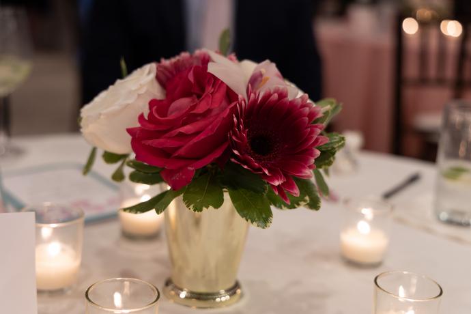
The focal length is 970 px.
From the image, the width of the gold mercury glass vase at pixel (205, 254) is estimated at 92mm.
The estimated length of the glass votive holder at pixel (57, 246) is 85mm.
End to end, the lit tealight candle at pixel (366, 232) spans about 72mm.
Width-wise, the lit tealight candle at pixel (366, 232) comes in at 51mm.
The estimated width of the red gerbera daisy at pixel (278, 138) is 91mm.
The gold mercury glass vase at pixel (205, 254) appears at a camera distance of 914mm.
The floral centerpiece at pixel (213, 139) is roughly 221mm across.
